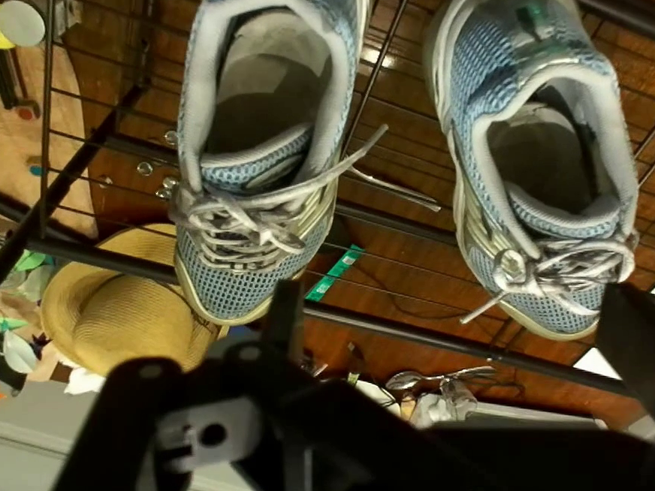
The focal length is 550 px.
* **far object pixel column 214, row 212 vs pixel column 640, row 468:** Pixel column 214, row 212
* **distance camera to pixel column 52, row 6:** 20.8 inches
* **depth at pixel column 417, row 365:** 38.1 inches
* **pixel column 218, row 399 depth:** 4.4 inches
* **viewer distance to pixel column 564, row 411:** 41.6 inches
